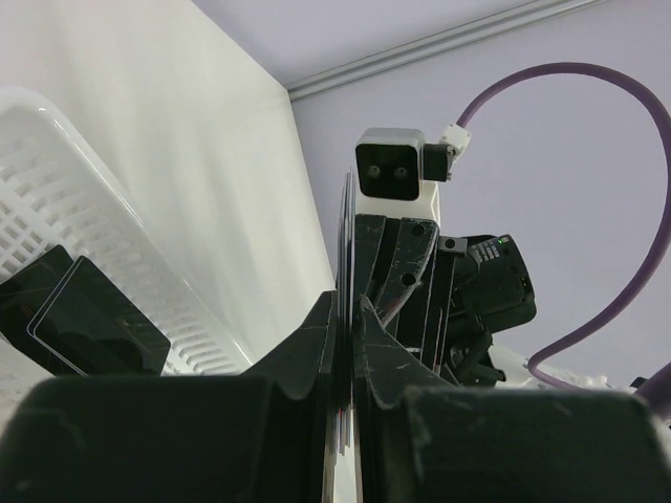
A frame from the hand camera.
Does the part of the white slotted tray @ (61, 198) fall inside the right half of the frame?
No
If a pan meant to centre the white slotted tray @ (61, 198) went the wrong way, which edge of the view would the white slotted tray @ (61, 198) drift toward, right or left?
Left
